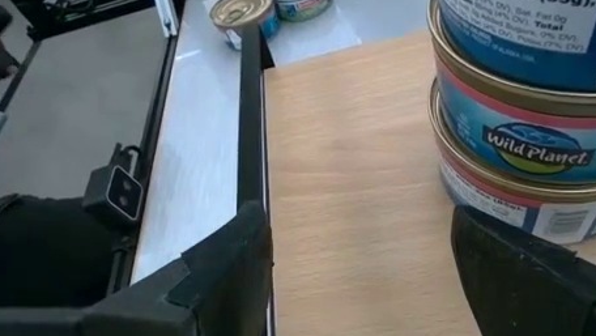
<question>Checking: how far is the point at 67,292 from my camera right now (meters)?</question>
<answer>It's roughly 0.416 meters from the lens.</answer>
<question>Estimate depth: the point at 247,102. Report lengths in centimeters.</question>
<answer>It's 21.2 centimeters away.</answer>
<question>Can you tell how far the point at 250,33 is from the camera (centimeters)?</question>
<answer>That's 24.8 centimeters.</answer>
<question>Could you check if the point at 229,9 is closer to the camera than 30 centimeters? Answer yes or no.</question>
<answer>no</answer>
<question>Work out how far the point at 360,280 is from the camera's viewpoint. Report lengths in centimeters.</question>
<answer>I'd say 17.2 centimeters.</answer>
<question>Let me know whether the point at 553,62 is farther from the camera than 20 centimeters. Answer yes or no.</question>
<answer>no</answer>
